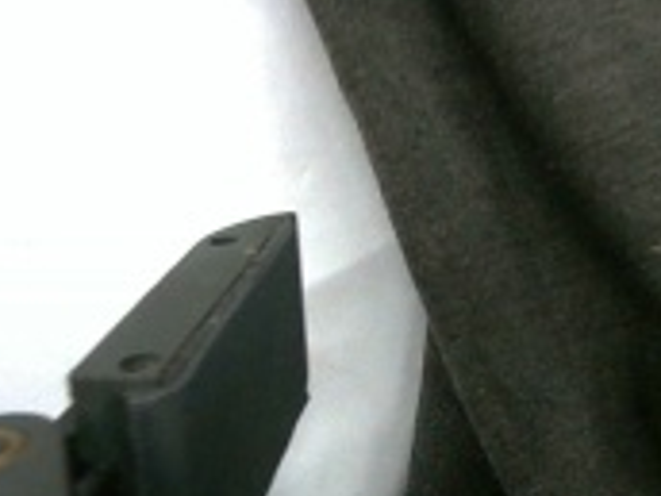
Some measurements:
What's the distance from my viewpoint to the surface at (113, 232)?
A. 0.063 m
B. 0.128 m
B. 0.128 m
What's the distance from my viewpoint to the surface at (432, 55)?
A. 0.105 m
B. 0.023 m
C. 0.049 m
A. 0.105 m
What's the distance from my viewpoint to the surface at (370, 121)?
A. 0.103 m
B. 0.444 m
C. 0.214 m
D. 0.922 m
A. 0.103 m
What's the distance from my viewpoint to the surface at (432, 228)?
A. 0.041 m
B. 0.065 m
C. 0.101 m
C. 0.101 m
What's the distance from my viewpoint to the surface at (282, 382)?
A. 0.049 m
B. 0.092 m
B. 0.092 m
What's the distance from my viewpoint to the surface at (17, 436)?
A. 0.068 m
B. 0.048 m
A. 0.068 m
